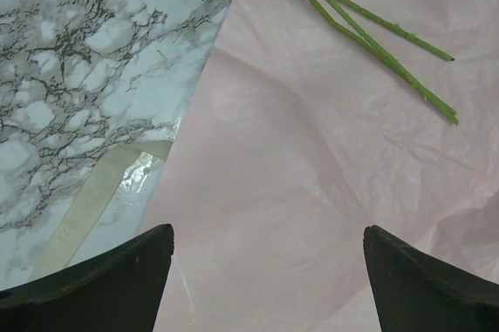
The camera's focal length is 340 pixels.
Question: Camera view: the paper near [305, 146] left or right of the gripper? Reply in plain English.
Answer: To line up with the paper near [305, 146], the gripper must shift right.

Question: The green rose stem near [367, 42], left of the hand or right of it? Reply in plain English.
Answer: Horizontally, the green rose stem near [367, 42] is offset from the gripper to the right.

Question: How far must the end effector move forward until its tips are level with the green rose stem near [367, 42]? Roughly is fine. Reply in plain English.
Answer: Projected onto the approach axis, the distance from the fingertips to the green rose stem near [367, 42] comes to 211 mm.

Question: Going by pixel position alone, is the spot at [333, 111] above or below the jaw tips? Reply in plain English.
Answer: The spot at [333, 111] appears above the jaw tips in the image.

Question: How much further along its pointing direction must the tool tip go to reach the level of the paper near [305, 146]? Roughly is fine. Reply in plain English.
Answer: The along-axis distance from the fingertips to the paper near [305, 146] works out to 154 mm.

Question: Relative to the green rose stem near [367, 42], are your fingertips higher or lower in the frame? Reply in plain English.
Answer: The fingertips are lower in the frame.

